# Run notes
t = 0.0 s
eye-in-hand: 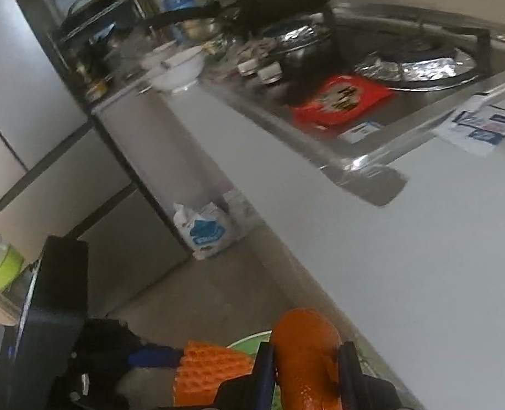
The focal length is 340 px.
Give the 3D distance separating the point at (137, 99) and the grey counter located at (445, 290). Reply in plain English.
The distance of the point at (137, 99) from the grey counter located at (445, 290) is about 1.341 metres.

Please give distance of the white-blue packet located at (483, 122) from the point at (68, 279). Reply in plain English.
Measured in 3D, the distance from the white-blue packet located at (483, 122) to the point at (68, 279) is 0.398 metres.

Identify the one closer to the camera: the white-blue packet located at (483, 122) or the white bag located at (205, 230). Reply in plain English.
For the white-blue packet located at (483, 122) versus the white bag located at (205, 230), closer to the camera is the white-blue packet.

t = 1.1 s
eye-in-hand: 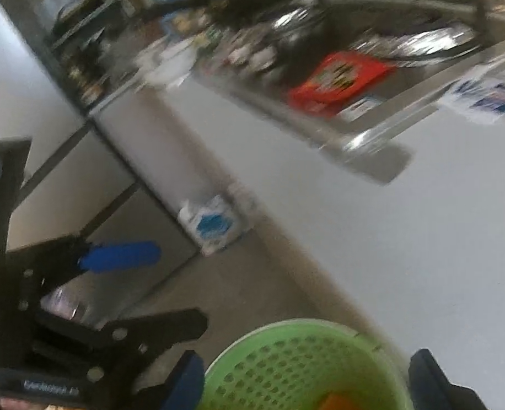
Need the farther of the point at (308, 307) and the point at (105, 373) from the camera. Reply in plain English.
Between the point at (105, 373) and the point at (308, 307), the one that lies farther from the camera is the point at (308, 307).

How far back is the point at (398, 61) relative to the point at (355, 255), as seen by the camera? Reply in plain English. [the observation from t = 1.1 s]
The additional distance from the camera to the point at (398, 61), beyond the point at (355, 255), is 0.154 metres.

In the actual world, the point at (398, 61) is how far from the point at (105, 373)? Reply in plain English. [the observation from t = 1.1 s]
The real-world distance between the point at (398, 61) and the point at (105, 373) is approximately 0.437 metres.

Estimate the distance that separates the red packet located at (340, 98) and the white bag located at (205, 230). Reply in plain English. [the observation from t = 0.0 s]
The straight-line distance between the red packet located at (340, 98) and the white bag located at (205, 230) is 1.199 metres.

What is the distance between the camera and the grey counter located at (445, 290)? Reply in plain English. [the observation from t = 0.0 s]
The grey counter located at (445, 290) sits 0.198 metres from the camera.

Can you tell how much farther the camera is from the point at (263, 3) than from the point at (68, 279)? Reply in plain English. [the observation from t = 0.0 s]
Subtracting the depth of the point at (68, 279) from that of the point at (263, 3) gives 0.481 metres.

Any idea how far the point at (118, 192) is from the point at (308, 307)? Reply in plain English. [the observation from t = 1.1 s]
The segment joining the point at (118, 192) and the point at (308, 307) has a length of 0.910 metres.

